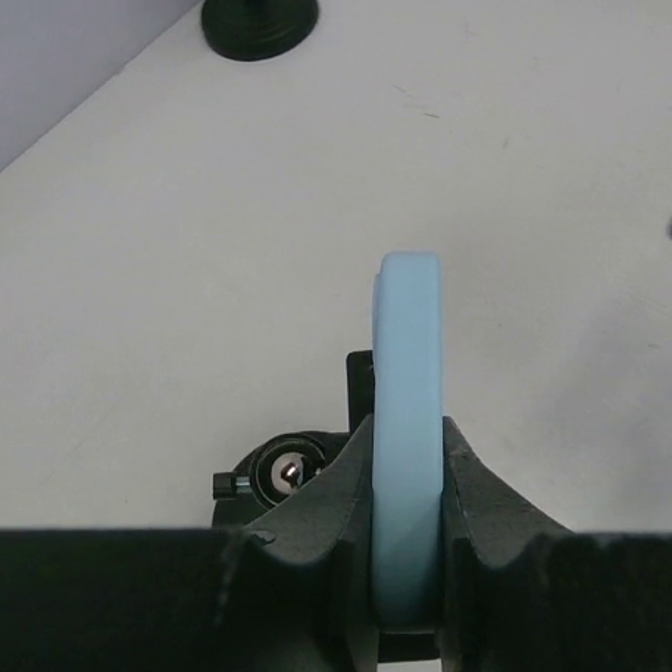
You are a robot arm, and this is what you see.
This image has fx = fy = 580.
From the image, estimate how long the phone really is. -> roughly 7.4 cm
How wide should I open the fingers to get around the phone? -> roughly 1.3 cm
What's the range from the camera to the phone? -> roughly 11.8 cm
